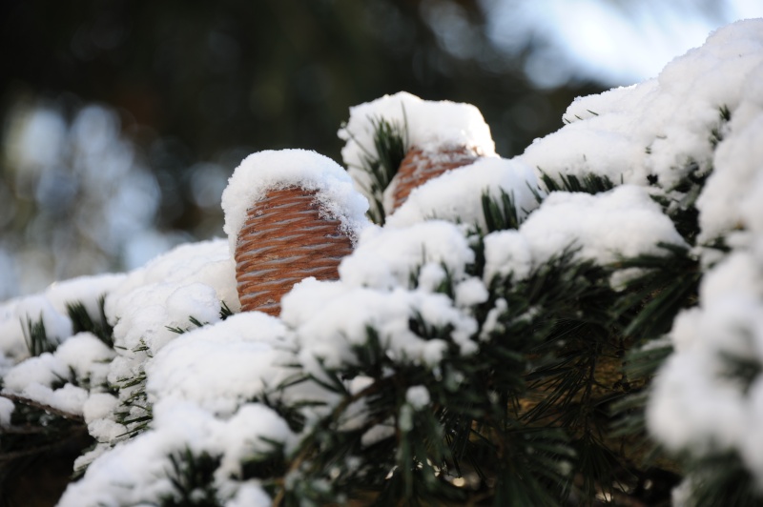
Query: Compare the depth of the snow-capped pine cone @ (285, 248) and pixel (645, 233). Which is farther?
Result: snow-capped pine cone @ (285, 248)
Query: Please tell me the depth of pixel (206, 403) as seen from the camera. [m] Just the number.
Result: 0.390
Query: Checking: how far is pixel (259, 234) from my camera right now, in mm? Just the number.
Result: 469
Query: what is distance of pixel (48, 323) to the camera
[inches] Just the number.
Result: 22.2
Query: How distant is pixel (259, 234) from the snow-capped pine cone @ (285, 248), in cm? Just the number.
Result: 1.7
